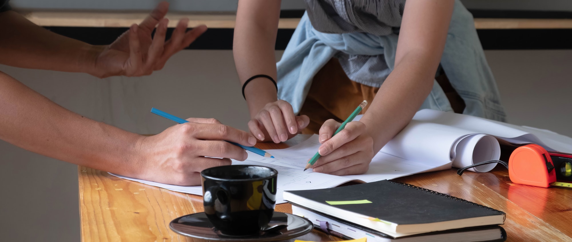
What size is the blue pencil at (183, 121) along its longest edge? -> I'd guess 18.3cm.
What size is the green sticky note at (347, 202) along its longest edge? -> I'd guess 4.7cm.
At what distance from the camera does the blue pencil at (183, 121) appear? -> Roughly 93.1cm.
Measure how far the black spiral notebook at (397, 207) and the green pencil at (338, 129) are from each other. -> Roughly 27.2cm.
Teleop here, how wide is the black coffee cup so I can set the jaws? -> roughly 7.2cm
